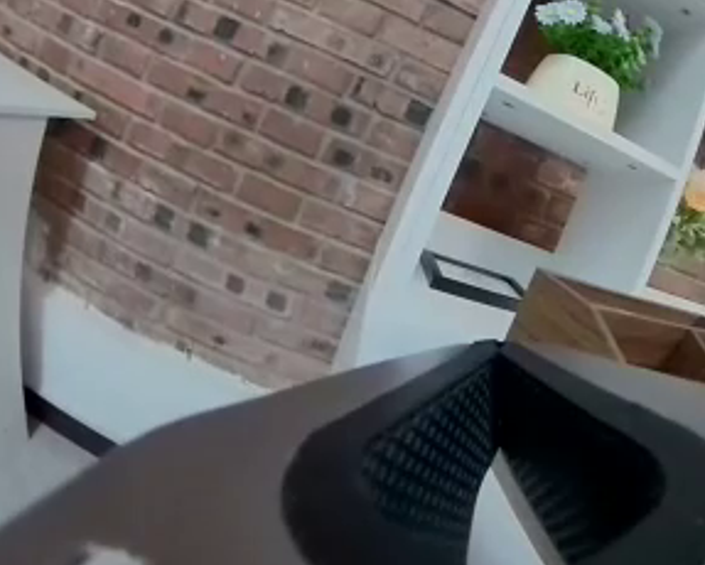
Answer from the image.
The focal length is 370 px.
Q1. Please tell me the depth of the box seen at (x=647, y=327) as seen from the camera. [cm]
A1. ~17.3 cm

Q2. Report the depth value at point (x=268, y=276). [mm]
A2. ~739 mm

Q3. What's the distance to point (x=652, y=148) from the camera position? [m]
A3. ~0.344 m

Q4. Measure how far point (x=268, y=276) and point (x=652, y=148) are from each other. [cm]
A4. ~67.6 cm

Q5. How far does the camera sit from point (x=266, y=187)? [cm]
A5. ~68.0 cm

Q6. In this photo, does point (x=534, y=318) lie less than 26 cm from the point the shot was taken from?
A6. yes

